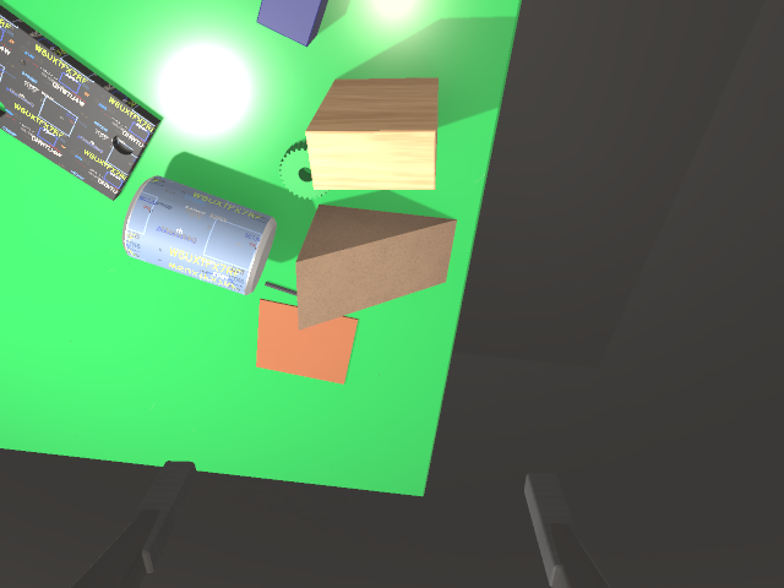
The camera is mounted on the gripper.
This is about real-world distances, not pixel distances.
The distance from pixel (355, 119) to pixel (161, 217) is 0.191 m.
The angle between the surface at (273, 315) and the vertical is 90 degrees.
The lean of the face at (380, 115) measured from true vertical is 0 degrees.
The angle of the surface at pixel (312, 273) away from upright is 54 degrees.
